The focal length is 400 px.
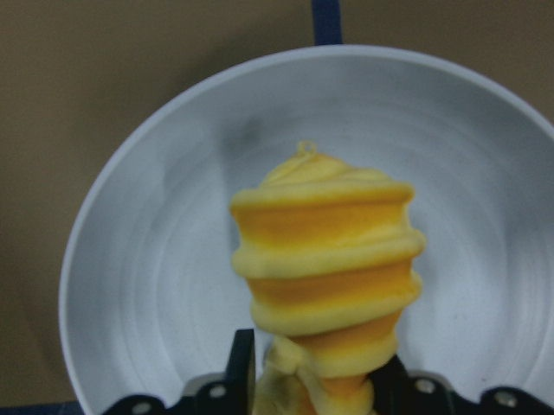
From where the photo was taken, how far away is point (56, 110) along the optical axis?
0.507ft

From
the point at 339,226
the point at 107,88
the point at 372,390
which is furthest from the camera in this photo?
the point at 107,88

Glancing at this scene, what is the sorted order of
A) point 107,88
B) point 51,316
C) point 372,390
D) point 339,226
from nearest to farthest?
point 339,226 < point 372,390 < point 107,88 < point 51,316

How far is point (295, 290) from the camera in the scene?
0.350 feet

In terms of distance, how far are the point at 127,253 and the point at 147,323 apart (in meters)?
0.034

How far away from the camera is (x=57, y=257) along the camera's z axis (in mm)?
169

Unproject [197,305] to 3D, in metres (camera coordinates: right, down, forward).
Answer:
(-0.034, 0.042, 0.170)

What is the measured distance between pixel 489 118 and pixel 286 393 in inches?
4.59

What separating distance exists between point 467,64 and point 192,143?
0.340 ft

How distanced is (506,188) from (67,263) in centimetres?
16.4

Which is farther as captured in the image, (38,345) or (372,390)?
(38,345)

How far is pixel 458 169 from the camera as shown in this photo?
155 millimetres

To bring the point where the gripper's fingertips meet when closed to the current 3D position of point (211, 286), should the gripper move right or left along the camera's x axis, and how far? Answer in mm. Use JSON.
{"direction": "left", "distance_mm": 40}

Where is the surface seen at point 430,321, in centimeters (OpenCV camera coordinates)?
(6.4, 4.8, 17.1)

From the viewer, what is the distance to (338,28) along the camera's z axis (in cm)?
14.5

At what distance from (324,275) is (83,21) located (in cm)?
12.6

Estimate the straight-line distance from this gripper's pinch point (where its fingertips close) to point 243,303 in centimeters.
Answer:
3.3

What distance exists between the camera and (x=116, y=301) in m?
0.157

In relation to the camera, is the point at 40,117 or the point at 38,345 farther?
the point at 38,345

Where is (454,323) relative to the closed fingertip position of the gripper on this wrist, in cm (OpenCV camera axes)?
(6.3, -0.8, 1.0)

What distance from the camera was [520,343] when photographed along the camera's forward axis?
170 mm

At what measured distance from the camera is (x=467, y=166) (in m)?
0.154

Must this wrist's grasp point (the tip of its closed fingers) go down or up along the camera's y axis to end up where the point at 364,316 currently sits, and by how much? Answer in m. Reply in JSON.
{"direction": "up", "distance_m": 0.028}

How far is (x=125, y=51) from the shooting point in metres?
0.149

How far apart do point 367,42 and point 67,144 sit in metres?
0.121

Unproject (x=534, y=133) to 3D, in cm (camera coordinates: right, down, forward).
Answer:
(8.8, -2.6, 13.8)

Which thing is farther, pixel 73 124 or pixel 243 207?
pixel 73 124
